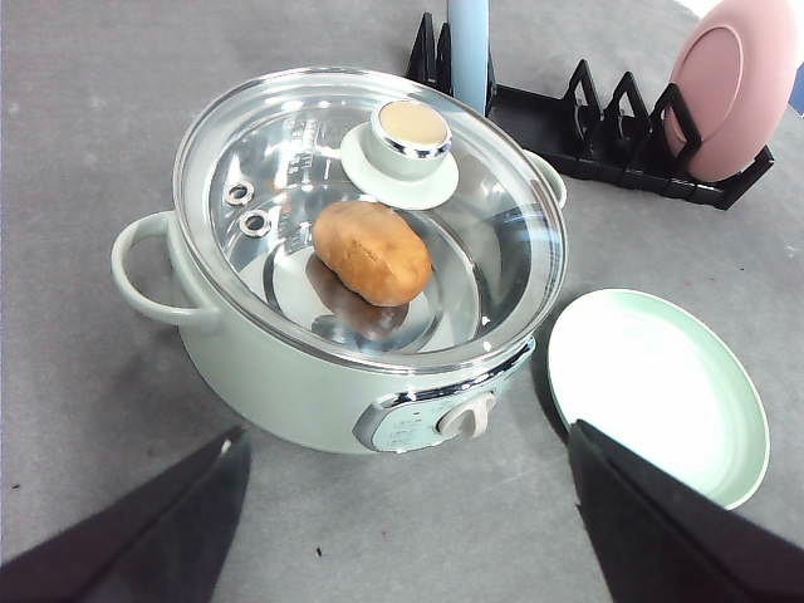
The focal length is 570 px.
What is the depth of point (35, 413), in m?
0.361
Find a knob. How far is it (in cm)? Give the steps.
Position in the image: (467, 420)
Endpoints: (441, 433), (492, 408)
Span in the image = sqrt((492 - 441)**2 + (433 - 408)**2) = 57 px
True span ~ 3.4 cm
Distance = focal length * true span / span in the image = 570 * 3.4 / 57 = 34.0 cm
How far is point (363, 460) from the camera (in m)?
0.401
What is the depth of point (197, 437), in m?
0.379
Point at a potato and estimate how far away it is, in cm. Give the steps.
Position in the image: (364, 241)
Endpoints: (328, 206), (416, 294)
Span in the image = sqrt((416 - 328)**2 + (294 - 206)**2) = 124 px
True span ~ 9.0 cm
Distance = focal length * true span / span in the image = 570 * 9.0 / 124 = 41.4 cm
